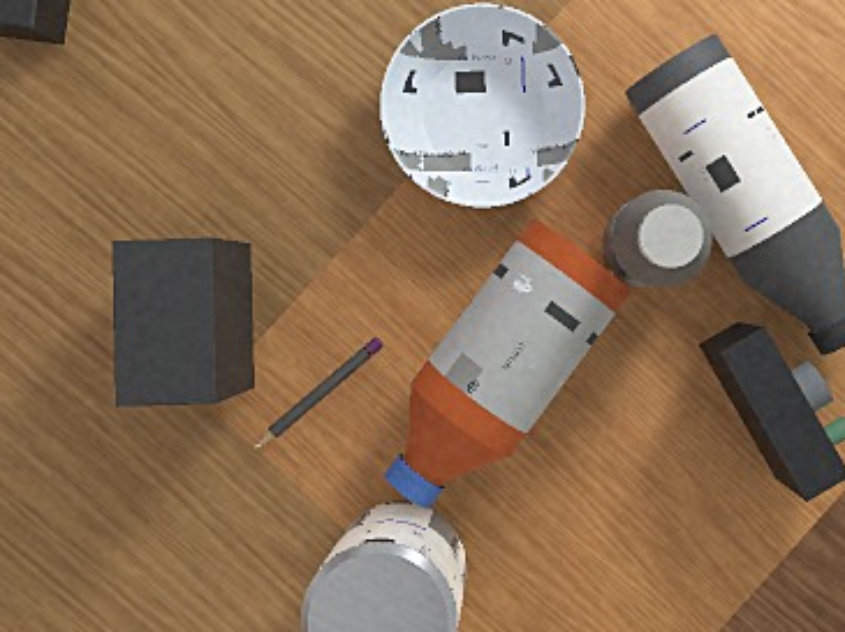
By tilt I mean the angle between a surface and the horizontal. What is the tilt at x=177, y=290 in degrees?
0°
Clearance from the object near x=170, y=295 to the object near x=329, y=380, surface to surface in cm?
2.2 cm
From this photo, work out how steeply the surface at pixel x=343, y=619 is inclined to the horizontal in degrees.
0°
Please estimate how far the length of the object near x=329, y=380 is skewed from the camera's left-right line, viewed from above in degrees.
41°
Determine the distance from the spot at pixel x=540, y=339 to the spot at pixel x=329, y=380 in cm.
13.3 cm
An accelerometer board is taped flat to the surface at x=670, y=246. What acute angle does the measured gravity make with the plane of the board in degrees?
90°
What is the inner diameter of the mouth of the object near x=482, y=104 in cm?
10.8 cm
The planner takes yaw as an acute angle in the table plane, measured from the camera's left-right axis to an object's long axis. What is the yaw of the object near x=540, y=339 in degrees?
53°
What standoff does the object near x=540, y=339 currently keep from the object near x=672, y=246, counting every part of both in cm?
0.4 cm
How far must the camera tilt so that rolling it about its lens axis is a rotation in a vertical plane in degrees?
85°
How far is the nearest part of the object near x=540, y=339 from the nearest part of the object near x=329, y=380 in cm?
3.2 cm
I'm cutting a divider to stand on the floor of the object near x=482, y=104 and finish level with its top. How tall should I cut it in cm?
3.2 cm
